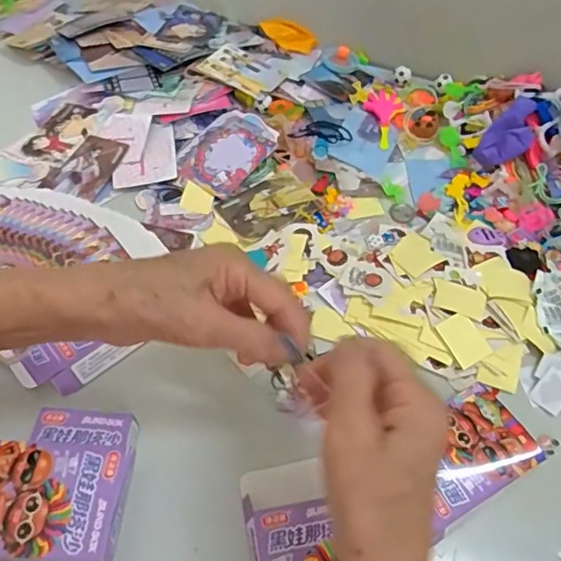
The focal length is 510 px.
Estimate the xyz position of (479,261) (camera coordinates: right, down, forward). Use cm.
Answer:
(17.5, -1.7, 44.8)

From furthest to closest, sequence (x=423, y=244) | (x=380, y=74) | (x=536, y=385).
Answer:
(x=380, y=74)
(x=423, y=244)
(x=536, y=385)

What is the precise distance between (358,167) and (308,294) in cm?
16.3

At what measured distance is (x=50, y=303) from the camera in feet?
0.85

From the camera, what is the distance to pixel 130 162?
515mm

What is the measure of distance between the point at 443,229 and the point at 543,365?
148 mm

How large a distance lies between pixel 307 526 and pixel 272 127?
0.39 metres

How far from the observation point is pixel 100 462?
0.32m

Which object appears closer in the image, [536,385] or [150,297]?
[150,297]

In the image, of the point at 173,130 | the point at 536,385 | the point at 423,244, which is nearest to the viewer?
the point at 536,385

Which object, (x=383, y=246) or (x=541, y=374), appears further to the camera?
(x=383, y=246)

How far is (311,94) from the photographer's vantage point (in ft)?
1.91

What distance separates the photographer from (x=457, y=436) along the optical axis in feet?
1.15

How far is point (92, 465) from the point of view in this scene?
31.6cm

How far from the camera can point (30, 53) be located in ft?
1.99

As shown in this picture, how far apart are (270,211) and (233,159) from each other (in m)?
0.07

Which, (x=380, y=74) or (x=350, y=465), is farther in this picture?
(x=380, y=74)

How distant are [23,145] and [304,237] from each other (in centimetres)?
31.9

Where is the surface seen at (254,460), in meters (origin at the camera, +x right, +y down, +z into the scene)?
(-0.018, 0.128, 0.360)

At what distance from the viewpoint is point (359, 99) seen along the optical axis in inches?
22.82

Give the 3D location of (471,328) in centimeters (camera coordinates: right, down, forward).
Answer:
(15.3, 3.8, 40.7)

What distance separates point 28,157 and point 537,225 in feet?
1.67

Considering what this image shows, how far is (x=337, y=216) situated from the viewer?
0.49 meters
